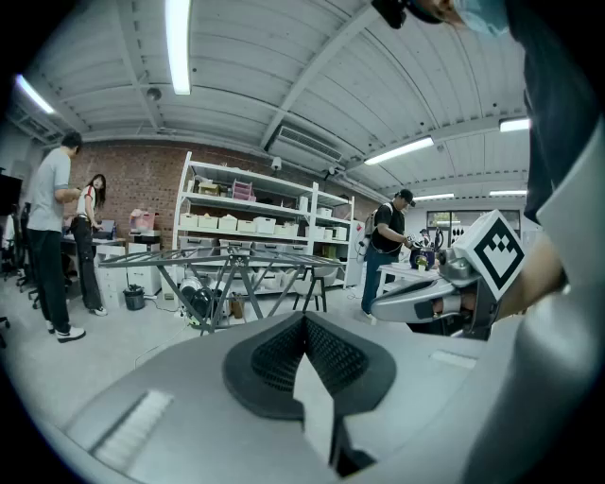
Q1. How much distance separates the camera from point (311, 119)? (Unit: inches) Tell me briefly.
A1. Point (311, 119) has a depth from the camera of 72.0in.

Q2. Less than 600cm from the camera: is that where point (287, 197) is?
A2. yes

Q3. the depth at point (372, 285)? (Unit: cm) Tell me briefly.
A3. The distance from the camera to point (372, 285) is 169.4cm.

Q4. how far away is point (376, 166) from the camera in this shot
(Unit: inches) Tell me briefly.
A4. The distance from the camera to point (376, 166) is 116.9in.

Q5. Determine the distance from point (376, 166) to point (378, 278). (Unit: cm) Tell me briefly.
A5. The vector from point (376, 166) to point (378, 278) has a length of 275.0cm.

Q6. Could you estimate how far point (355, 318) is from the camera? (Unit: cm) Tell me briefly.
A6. Relative to the camera, point (355, 318) sits at a depth of 171.2cm.

